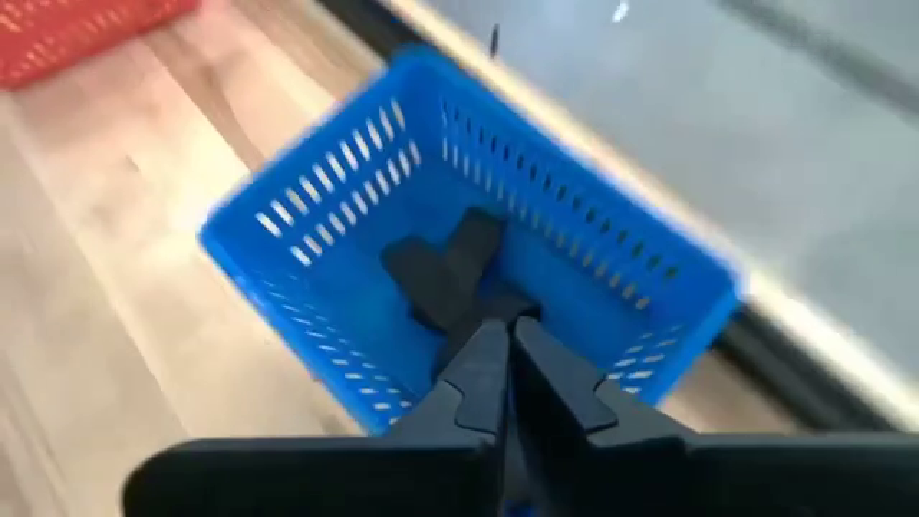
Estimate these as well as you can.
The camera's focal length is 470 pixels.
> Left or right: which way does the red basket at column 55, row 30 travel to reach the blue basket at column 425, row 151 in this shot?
right
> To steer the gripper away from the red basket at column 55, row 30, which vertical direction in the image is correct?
down
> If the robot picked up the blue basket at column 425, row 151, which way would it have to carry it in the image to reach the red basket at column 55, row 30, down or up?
up
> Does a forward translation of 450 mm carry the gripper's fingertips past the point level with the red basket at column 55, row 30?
Yes
